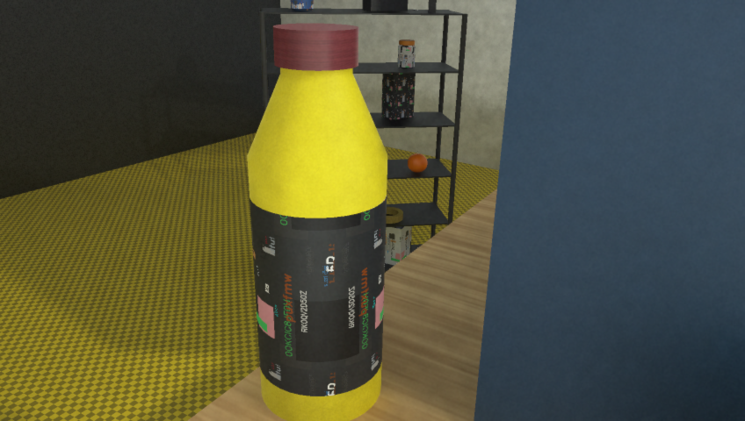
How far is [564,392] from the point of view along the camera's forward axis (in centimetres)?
21.8

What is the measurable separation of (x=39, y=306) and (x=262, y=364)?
2102 mm

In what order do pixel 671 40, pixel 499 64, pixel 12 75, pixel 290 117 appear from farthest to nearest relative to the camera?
pixel 499 64
pixel 12 75
pixel 290 117
pixel 671 40

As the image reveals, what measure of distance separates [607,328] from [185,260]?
91.41 inches

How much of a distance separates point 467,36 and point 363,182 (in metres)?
3.391

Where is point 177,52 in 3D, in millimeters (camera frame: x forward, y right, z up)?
(3581, -1157, 943)

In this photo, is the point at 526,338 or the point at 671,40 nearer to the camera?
the point at 671,40

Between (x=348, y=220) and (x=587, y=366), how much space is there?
3.86 inches

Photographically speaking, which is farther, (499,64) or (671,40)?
(499,64)

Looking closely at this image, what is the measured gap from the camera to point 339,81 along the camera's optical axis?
0.684ft

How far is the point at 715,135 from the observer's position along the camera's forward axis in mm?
170

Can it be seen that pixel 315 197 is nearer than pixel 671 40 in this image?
No

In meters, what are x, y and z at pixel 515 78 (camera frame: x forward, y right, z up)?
(0.190, 0.045, 0.042)

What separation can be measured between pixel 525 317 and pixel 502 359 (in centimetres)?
2.1

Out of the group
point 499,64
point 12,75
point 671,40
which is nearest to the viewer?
point 671,40

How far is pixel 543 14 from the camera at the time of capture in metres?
0.180

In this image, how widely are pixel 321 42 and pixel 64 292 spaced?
2.230 m

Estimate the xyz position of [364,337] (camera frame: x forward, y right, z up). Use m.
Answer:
(0.237, -0.003, -0.050)

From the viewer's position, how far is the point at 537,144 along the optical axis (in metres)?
0.194

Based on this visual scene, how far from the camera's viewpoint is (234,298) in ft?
6.914

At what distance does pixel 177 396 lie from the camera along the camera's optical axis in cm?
162.0

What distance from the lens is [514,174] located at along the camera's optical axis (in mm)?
200

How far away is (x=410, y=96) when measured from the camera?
7.252 ft
